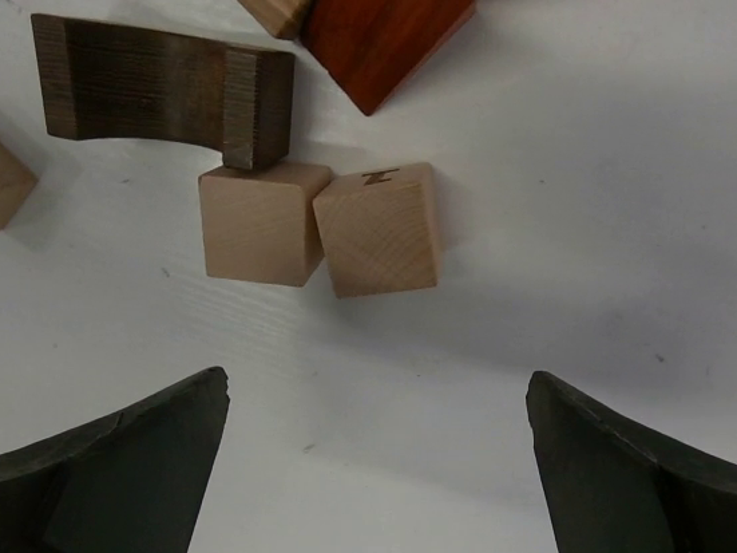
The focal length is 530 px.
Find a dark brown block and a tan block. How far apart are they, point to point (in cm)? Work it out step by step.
Dark brown block: pixel (118, 81), depth ~ 14.3 cm
Tan block: pixel (260, 233), depth ~ 14.6 cm
Gap in the image plane ~ 5.7 cm
Depth gap = 14.6 - 14.3 = 0.3 cm
Straight-line distance = sqrt(gap in the image plane**2 + depth gap**2) = sqrt(5.7**2 + 0.3**2) = 5.7 cm
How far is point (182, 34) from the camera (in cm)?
15.2
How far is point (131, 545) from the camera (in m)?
0.10
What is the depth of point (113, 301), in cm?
19.6
